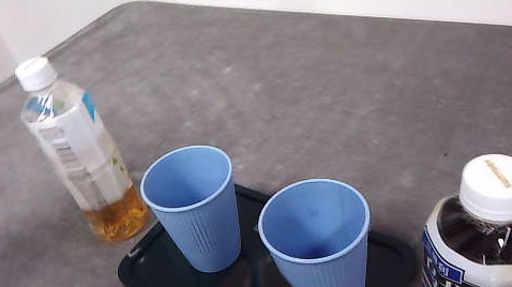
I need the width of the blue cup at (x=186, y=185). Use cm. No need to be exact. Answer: 7 cm
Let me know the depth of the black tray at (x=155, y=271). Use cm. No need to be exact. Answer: 49 cm
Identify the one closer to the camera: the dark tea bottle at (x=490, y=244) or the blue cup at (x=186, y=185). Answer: the dark tea bottle
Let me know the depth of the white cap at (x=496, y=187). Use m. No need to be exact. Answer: 0.24 m
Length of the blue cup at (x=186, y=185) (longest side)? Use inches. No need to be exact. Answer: 5 in
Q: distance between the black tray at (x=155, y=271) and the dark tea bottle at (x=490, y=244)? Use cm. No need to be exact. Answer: 33 cm
